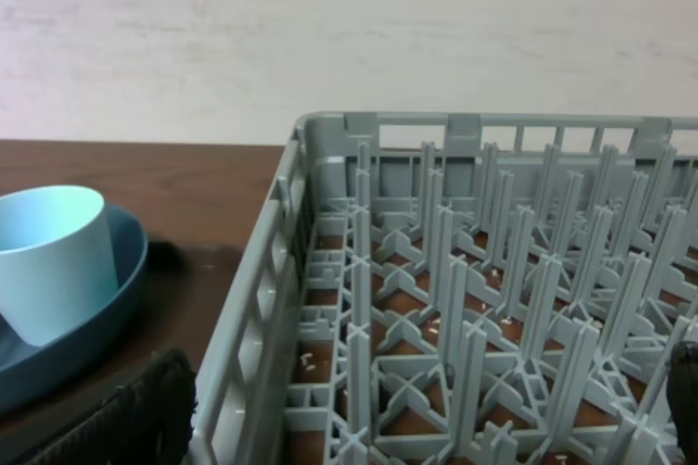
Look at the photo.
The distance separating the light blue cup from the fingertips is 11 inches.
